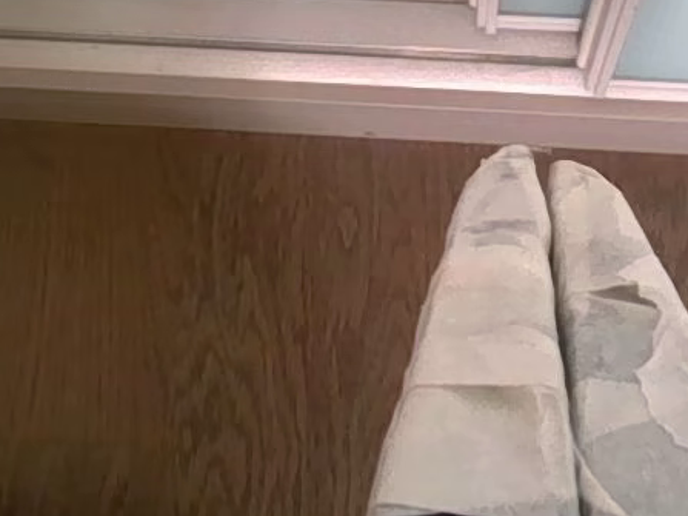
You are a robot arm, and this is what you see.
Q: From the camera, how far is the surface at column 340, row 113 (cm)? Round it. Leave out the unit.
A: 68
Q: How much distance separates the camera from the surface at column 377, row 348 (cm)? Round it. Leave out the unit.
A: 66
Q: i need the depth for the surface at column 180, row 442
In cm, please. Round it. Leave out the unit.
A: 66
